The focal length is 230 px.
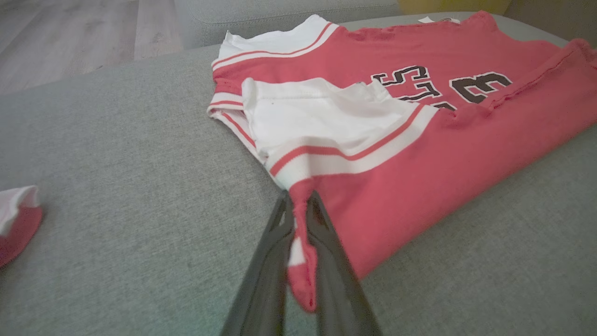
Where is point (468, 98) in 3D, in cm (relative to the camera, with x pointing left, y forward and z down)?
(-15.3, 20.1, -7.2)

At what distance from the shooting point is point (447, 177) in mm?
138

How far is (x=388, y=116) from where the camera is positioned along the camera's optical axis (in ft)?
0.573

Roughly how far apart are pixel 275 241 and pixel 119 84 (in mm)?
260

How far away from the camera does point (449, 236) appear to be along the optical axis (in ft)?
0.435

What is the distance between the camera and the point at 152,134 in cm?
17.2

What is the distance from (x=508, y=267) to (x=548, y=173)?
0.098m

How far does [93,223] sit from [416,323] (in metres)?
0.183

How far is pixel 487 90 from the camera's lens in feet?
0.700

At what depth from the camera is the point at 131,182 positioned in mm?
145

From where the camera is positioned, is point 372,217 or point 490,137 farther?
point 490,137

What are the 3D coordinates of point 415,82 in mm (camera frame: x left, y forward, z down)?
(-112, 214, -91)

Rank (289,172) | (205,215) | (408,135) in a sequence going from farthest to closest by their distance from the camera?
1. (408,135)
2. (205,215)
3. (289,172)

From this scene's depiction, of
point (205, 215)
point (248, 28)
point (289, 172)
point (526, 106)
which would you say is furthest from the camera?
point (248, 28)

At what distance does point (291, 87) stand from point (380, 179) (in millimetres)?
107

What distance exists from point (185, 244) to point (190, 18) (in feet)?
1.826

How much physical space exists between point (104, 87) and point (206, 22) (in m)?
0.329

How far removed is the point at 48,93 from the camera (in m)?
0.227

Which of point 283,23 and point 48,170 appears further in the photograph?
point 283,23

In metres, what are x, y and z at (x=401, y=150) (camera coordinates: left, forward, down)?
(-0.068, 0.151, -0.018)

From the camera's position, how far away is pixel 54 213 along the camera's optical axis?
131mm

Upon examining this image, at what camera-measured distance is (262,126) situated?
16.0cm

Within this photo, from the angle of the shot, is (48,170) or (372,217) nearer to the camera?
(372,217)
